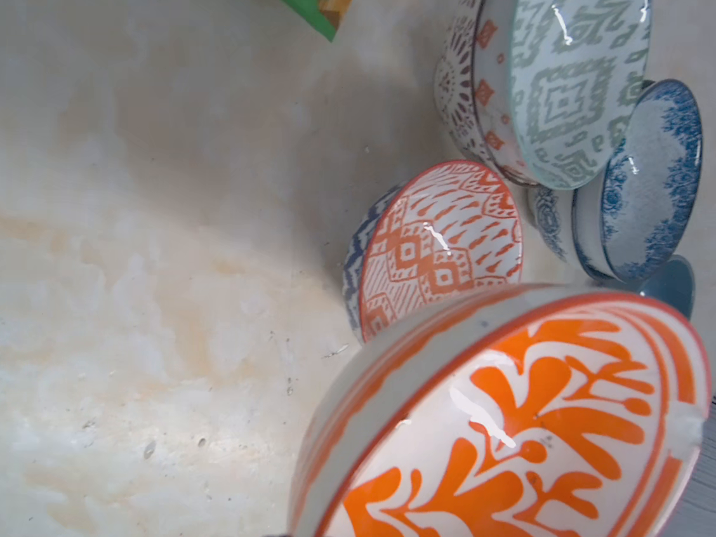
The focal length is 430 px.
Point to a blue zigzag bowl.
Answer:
(356, 245)

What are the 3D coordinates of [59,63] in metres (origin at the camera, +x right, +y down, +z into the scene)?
(-0.123, -0.080, 0.164)

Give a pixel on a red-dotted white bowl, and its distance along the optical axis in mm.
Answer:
(463, 68), 226 mm

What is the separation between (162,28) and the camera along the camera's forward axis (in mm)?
187

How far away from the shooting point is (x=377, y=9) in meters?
0.25

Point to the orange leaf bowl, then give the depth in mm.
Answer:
(499, 478), 155 mm

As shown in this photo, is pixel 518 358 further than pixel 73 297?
No

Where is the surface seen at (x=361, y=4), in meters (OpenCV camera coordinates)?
(-0.001, -0.133, 0.246)

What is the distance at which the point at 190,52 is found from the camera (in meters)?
0.20

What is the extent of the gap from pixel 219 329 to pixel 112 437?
7.6 cm

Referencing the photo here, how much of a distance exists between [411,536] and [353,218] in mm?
168

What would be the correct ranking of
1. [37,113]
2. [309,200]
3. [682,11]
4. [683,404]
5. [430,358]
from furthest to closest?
[682,11] → [309,200] → [37,113] → [683,404] → [430,358]

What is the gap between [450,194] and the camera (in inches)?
9.20

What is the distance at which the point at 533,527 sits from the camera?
14.8 centimetres

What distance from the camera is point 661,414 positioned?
133 millimetres

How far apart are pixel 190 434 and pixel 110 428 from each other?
0.144 feet

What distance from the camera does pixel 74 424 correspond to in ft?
0.61

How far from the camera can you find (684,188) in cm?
35.0

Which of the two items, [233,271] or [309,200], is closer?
[233,271]

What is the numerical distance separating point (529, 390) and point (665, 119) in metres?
0.26
